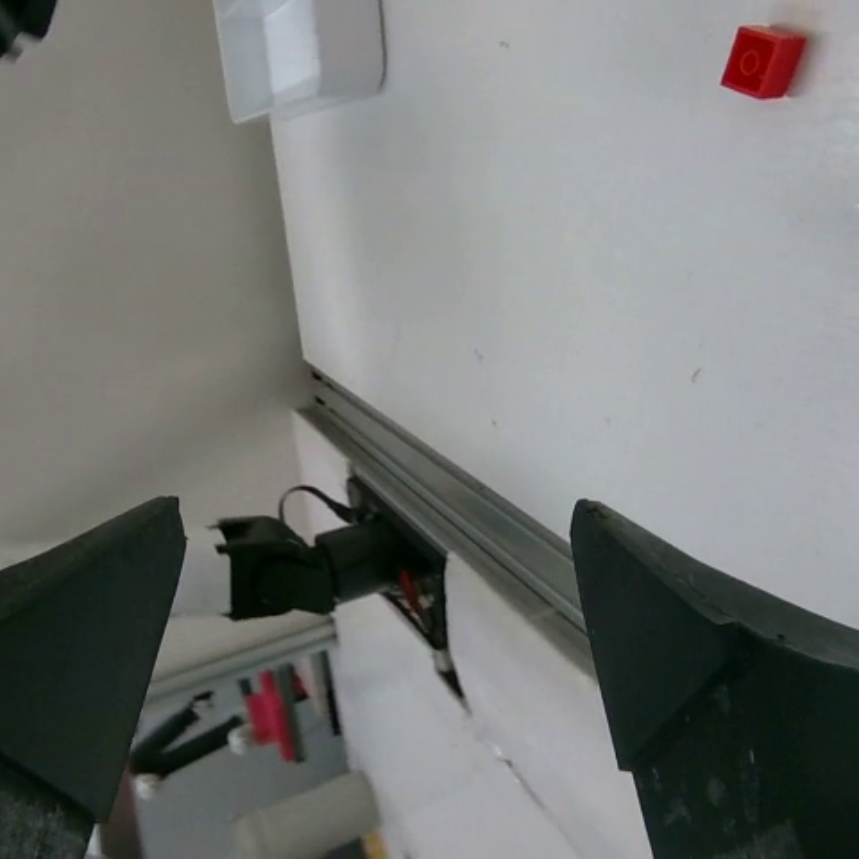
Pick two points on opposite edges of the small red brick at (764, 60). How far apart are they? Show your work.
Physical span ~ 2.0 cm
Opposite edges: (730, 49), (798, 71)
Span in the image = sqrt((798 - 730)**2 + (71 - 49)**2) = 71 px
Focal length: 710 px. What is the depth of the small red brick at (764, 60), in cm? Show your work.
Distance = focal length * physical span / span in the image = 710 * 2.0 / 71 = 20.0 cm
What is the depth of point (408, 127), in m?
0.420
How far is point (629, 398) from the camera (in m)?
0.293
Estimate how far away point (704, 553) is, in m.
0.272
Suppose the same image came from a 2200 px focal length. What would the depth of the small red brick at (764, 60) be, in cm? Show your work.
Distance = focal length * physical span / span in the image = 2200 * 2.0 / 71 = 62.0 cm
